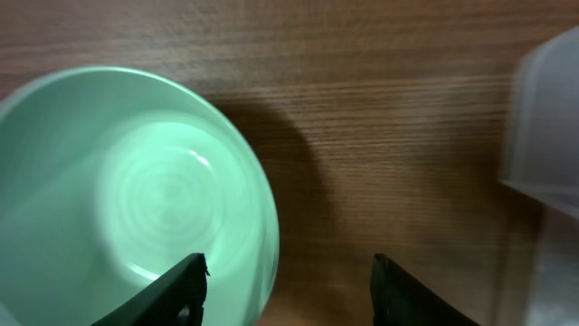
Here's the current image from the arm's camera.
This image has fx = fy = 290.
**distance camera the mint green bowl at x=136, y=190
No need to be exact.**
0.15 m.

**distance camera the surface at x=205, y=248
No need to be exact.**
0.15 m.

**distance camera the surface at x=471, y=289
No need to be exact.**
0.15 m.

**distance camera the container at x=542, y=118
No need to be exact.**
0.13 m.

**distance camera the surface at x=268, y=165
No need to be exact.**
0.15 m.

**distance camera the surface at x=296, y=33
No need to be exact.**
0.14 m.

**Is the surface at x=525, y=60 out past 0.063 m from the camera? (Y/N)**
Y.

**Distance of the surface at x=16, y=264 from the lens? No need to be exact.**
0.12 m.

